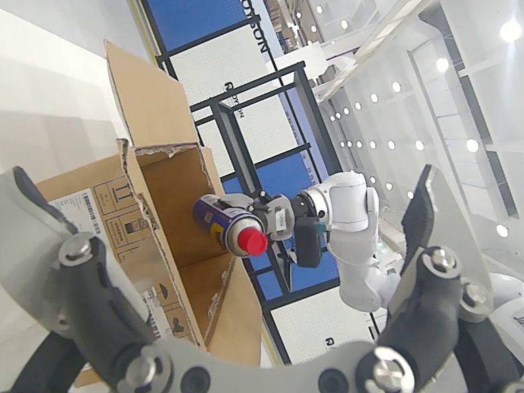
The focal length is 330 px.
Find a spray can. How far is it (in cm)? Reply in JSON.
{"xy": [232, 227], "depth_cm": 45.8}
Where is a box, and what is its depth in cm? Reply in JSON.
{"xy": [166, 170], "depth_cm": 59.4}
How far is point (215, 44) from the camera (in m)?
3.38
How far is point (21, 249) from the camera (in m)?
0.08
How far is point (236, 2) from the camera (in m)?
3.34
